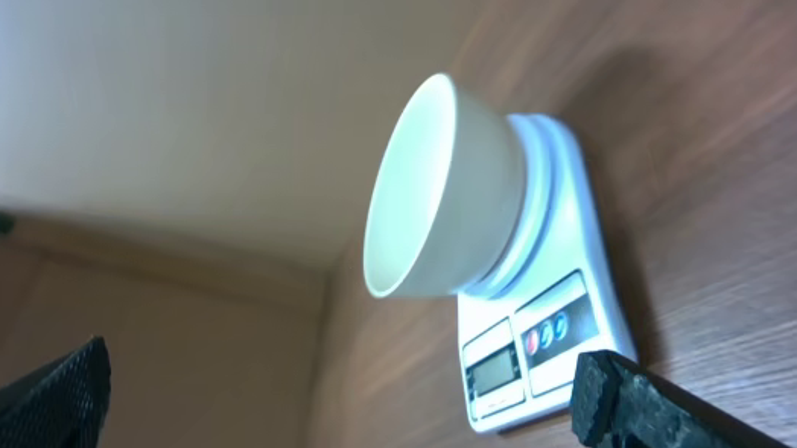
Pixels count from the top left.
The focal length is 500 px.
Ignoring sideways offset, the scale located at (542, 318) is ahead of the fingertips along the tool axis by 16.6 cm.
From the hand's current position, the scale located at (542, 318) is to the right.
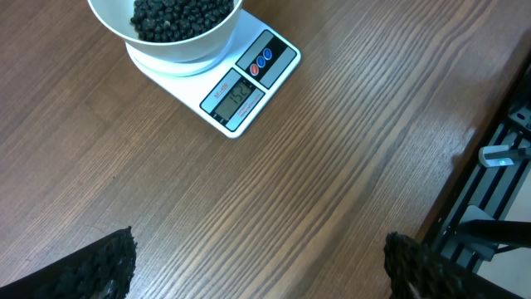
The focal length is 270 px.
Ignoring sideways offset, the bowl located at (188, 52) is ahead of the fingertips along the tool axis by 22.9 cm.
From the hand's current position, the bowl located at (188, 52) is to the left.
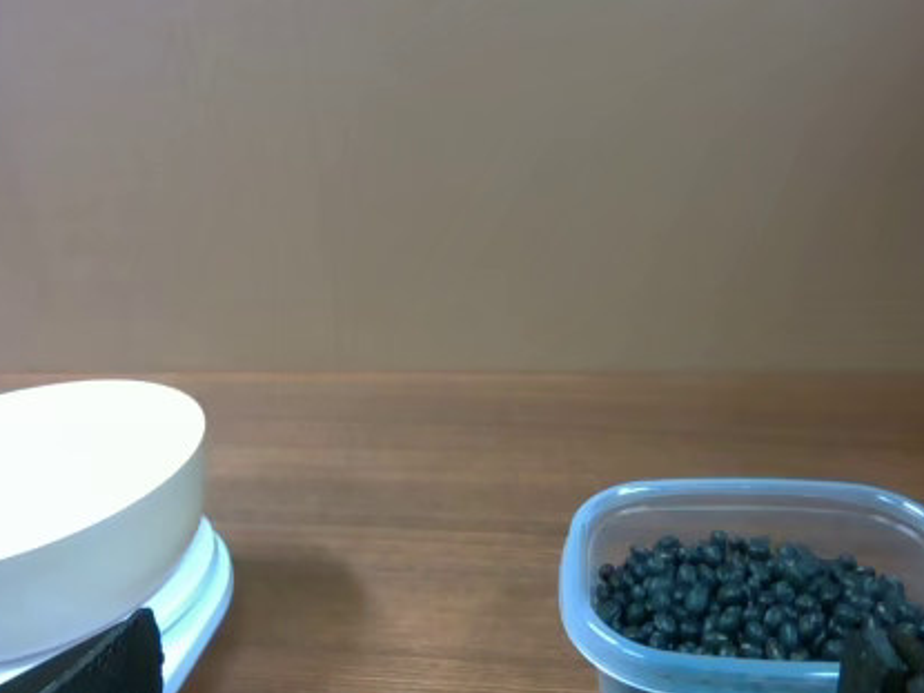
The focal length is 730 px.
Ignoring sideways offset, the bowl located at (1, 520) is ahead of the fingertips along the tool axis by 23.8 cm.
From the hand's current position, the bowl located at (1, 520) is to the left.
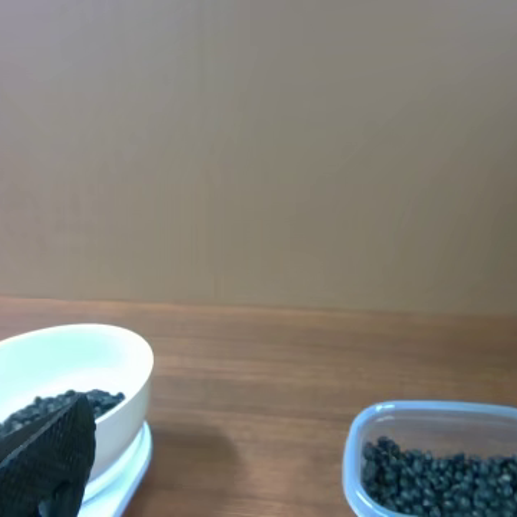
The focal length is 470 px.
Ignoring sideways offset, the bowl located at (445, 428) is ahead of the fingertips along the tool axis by 21.0 cm.
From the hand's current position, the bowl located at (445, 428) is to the right.
